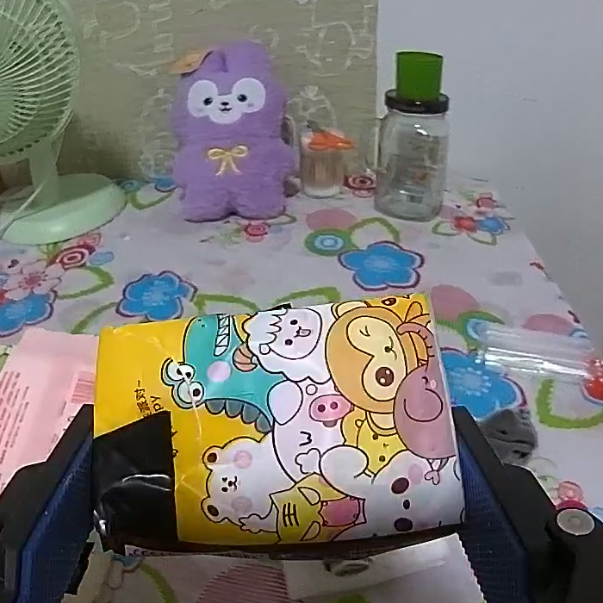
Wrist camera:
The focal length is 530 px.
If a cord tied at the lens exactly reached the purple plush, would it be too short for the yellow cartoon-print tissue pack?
No
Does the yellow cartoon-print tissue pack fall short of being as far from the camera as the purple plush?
Yes
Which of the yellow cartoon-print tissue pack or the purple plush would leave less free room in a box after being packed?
The purple plush
